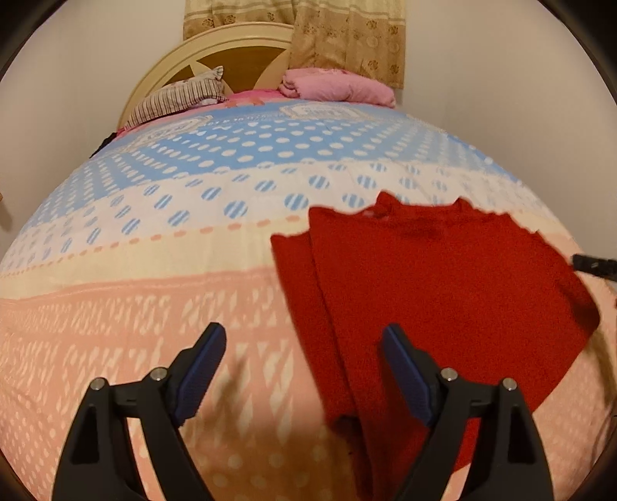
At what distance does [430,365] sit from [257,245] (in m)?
0.19

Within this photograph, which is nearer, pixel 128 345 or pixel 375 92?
pixel 128 345

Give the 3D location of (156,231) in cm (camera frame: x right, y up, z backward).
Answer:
(-17.5, 3.8, -24.2)

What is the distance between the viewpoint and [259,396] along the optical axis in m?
0.13

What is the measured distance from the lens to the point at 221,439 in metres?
0.11

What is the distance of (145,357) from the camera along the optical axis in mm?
144

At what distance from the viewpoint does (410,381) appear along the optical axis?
0.08 meters

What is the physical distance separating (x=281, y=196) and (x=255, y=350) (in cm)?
19.5

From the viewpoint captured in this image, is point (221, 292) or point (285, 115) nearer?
point (221, 292)

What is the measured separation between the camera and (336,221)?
223 mm

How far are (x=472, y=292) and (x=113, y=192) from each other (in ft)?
1.82

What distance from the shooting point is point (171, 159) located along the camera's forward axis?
420 mm

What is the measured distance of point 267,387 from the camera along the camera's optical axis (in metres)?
0.14

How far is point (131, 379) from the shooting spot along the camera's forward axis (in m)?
0.13

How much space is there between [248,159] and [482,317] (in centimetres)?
41.1

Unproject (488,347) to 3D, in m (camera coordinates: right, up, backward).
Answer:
(0.142, -0.064, -0.129)

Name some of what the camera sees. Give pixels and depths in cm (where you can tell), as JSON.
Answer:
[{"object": "round headboard", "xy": [216, 50]}, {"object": "bedspread", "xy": [154, 289], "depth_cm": 18.8}, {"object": "striped pillow", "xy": [177, 98], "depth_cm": 92.6}, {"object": "small red knit sweater", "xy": [443, 292], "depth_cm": 16.9}, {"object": "folded pink blanket", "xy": [339, 87], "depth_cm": 88.8}]

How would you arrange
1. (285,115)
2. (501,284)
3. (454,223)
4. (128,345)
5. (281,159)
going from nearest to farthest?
(128,345), (501,284), (454,223), (281,159), (285,115)
